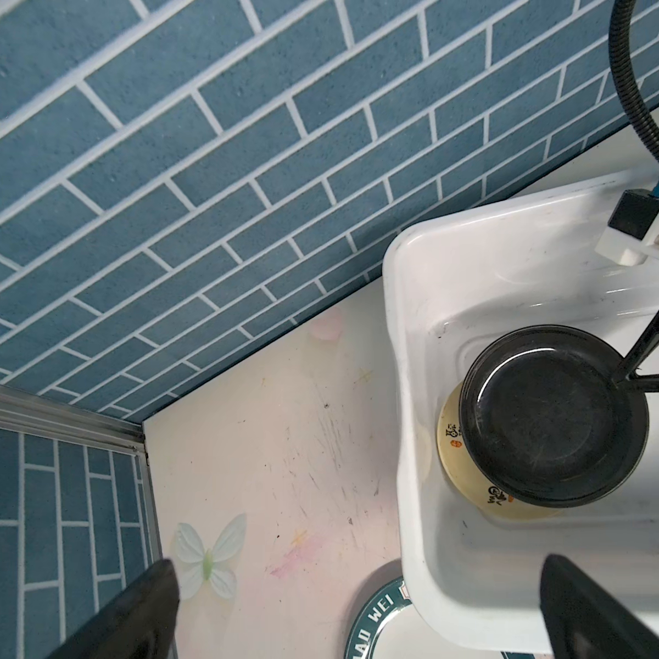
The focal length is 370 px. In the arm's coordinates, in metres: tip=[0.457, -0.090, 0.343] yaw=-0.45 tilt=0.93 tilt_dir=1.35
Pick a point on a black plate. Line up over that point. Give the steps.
Black plate: pixel (555, 433)
Going straight down, the gripper lands at: (429, 554)
Error right in the picture: about 0.114 m
Error up in the picture: about 0.091 m
Picture right, in the arm's axes = (cos(yaw), sin(yaw)) = (cos(-0.45), sin(-0.45)) = (0.900, -0.435)
Picture up, in the arm's axes = (-sin(yaw), cos(yaw)) = (0.435, 0.900)
Move = error right * picture right + error up * picture up = 0.114 * (0.900, -0.435) + 0.091 * (0.435, 0.900) = (0.142, 0.032) m
Goal = tip + move = (0.457, -0.090) + (0.142, 0.032) = (0.599, -0.058) m
Distance to move = sqrt(0.142^2 + 0.032^2) = 0.146 m
Lined up to begin with (within 0.02 m)? 0.146 >= 0.02, so no
